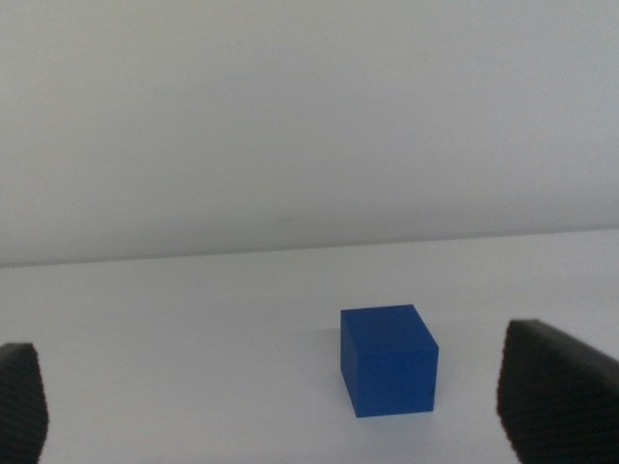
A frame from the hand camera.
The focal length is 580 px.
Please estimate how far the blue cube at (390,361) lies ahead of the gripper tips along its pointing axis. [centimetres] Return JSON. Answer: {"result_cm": 20.0}
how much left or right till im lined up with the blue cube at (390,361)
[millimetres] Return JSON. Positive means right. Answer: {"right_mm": 82}
